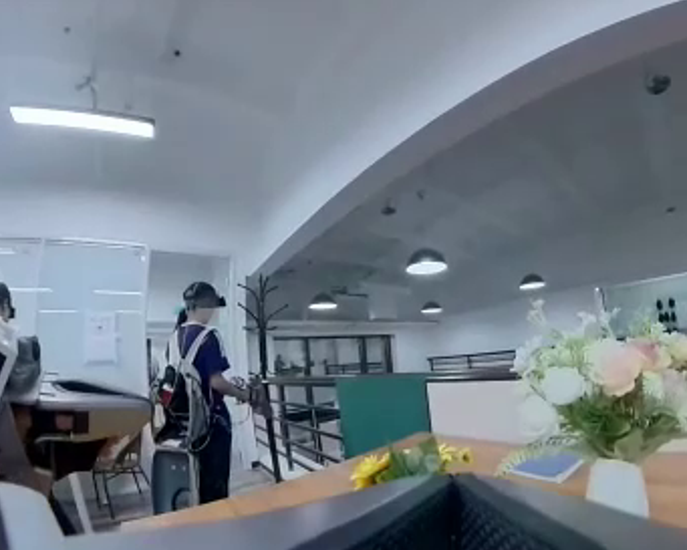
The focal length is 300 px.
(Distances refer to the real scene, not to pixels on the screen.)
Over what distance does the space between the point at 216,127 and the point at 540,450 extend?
13.118 feet

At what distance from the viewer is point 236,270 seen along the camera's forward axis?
142.88 inches

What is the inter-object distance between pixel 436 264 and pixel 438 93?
2362 mm

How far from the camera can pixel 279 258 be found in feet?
10.46

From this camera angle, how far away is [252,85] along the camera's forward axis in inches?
115.35

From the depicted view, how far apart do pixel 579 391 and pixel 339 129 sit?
2.35 meters

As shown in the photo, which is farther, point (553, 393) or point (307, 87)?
point (307, 87)

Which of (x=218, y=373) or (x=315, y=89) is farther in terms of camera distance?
(x=315, y=89)

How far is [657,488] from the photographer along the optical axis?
270mm

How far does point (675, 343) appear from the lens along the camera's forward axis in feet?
0.52

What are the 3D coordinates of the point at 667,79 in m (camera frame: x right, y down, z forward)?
(2.089, -1.587, 1.213)

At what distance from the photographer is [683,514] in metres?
0.18

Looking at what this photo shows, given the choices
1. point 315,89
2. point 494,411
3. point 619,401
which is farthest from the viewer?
point 315,89

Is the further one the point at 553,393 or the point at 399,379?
the point at 399,379

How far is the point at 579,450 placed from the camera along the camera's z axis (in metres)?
0.20

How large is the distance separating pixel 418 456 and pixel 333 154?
2.14 meters

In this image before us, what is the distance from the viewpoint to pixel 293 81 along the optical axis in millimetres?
2905

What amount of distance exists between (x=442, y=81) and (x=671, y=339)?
1.56m

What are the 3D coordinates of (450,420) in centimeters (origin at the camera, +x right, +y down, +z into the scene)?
(36.2, 52.5, 96.8)

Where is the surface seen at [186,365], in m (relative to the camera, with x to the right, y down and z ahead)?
(-0.831, 0.433, 1.565)

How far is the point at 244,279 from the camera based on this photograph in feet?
12.02

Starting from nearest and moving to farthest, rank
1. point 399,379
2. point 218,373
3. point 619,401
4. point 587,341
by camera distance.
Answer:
1. point 619,401
2. point 587,341
3. point 399,379
4. point 218,373

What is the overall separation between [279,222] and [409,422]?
7.609 feet
